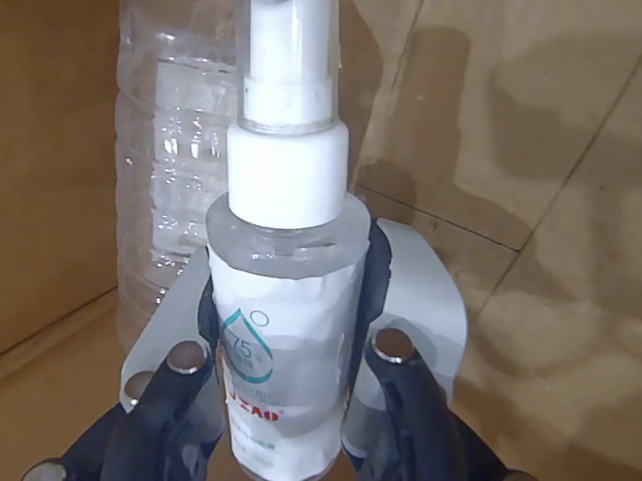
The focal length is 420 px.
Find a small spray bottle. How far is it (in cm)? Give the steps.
Location: (288, 234)
Edges: (207, 214), (368, 232)
Size in pixels = √((368 - 207)² + (232 - 214)²) = 162 px
Real size ≈ 3.9 cm
Depth = focal length × real size / size in pixels = 420 × 3.9 / 162 = 10.1 cm
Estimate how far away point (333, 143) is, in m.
0.086
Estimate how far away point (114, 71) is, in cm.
17.6
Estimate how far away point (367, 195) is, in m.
0.149
